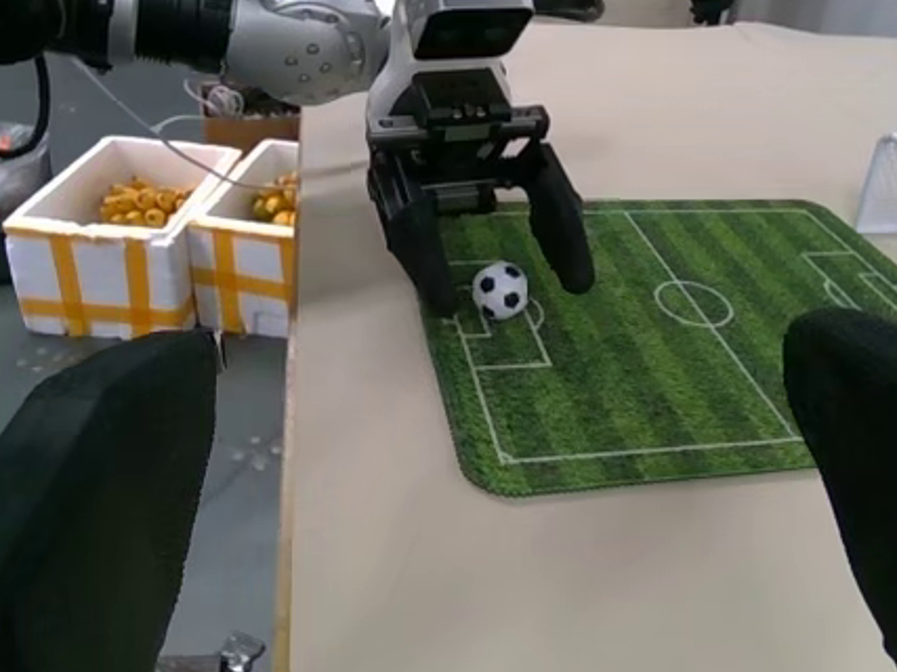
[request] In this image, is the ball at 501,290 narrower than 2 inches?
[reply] yes
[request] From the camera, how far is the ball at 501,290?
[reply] 13 inches
